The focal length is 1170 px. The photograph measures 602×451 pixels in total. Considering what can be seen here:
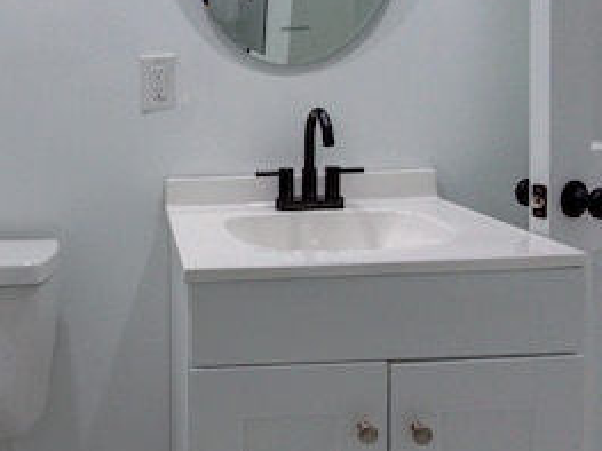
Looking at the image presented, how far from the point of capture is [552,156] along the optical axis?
1.86m

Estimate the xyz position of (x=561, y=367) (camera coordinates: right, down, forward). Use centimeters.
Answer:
(39, 21, 174)

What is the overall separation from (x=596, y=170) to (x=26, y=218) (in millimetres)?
1159

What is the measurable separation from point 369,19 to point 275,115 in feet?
0.91

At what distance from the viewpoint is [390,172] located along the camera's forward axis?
2438mm

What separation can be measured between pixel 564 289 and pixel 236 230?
2.29 ft

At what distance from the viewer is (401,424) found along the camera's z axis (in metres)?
1.71

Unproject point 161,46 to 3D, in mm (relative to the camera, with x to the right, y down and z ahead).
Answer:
(-284, -363, 2391)

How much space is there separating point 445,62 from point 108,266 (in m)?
0.82

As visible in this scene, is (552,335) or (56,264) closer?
(552,335)

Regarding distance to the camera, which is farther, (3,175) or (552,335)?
(3,175)

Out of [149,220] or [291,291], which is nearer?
[291,291]

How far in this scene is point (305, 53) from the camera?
95.2 inches

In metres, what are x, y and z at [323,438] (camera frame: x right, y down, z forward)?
(0.03, 0.31, 1.71)

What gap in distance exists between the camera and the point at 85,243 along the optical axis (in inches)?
95.4

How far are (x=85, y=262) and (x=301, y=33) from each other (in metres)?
0.65

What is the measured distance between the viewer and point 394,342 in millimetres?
1710

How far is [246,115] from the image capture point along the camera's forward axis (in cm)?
242

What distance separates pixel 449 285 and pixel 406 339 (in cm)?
10

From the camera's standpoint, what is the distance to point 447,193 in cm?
248

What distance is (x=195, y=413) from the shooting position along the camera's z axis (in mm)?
1678
